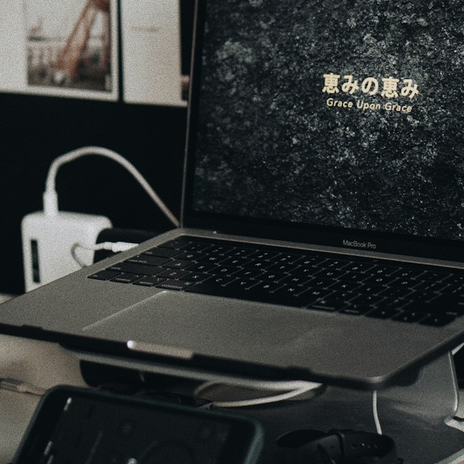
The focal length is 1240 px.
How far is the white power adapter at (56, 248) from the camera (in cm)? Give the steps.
Edges: (21, 225), (111, 225)
True size ≈ 10.8 cm
Size in the image = 111 - 21 = 90 px
Distance = focal length · true size / size in the image = 1240 · 10.8 / 90 = 148.8 cm
